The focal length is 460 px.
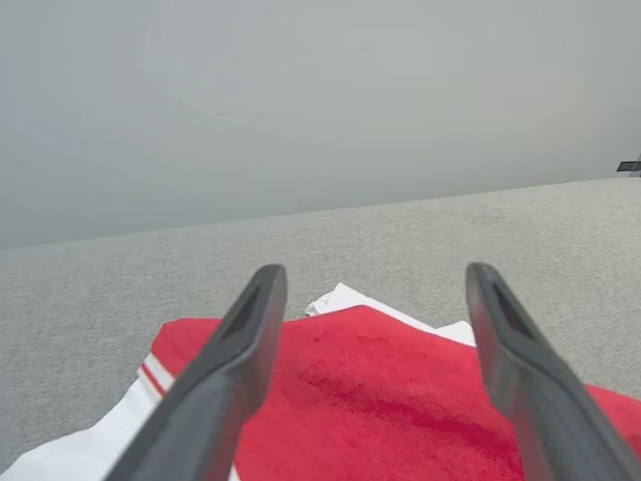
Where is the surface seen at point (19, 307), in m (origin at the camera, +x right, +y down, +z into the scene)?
(-0.202, 0.045, 0.318)

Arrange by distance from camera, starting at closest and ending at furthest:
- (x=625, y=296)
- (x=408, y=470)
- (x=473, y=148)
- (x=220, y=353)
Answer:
(x=220, y=353) → (x=408, y=470) → (x=625, y=296) → (x=473, y=148)

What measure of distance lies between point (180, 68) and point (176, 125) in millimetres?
70

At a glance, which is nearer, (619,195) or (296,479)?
(296,479)

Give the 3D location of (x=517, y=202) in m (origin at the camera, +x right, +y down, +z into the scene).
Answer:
(0.218, -0.043, 0.492)

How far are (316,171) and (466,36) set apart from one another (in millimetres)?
263

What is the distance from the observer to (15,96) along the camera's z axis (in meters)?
0.516

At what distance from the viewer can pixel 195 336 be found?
0.248 m

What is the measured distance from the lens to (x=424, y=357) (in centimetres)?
21.0

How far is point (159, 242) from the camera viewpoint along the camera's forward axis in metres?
0.391

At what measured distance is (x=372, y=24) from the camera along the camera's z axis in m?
0.540

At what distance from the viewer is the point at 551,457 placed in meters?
0.060

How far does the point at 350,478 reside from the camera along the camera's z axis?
0.203 metres

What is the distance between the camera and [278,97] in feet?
1.882

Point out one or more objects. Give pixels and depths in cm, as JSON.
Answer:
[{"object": "shirt", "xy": [396, 450], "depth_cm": 20.5}]

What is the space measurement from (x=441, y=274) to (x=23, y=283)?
12.31 inches

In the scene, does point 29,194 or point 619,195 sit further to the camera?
point 29,194

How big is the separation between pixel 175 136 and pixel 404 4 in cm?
31.8
